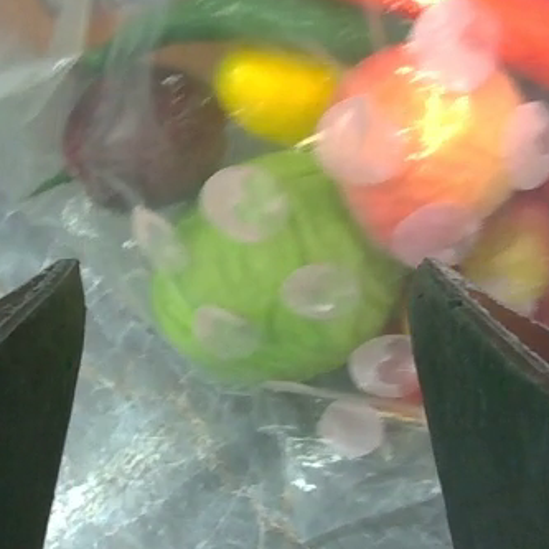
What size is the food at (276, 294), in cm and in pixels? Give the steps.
Real size ~ 7.7 cm
Edge pixels: (200, 193), (333, 369)
Size in the image = sqrt((333 - 200)**2 + (369 - 193)**2) = 221 px
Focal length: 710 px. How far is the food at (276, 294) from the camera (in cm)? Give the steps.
Distance = focal length * real size / size in the image = 710 * 7.7 / 221 = 24.7 cm
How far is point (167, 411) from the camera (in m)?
0.31
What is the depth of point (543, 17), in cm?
21.3
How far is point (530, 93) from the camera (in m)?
0.21
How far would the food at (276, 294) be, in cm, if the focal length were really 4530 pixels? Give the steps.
Distance = focal length * real size / size in the image = 4530 * 7.7 / 221 = 157.8 cm
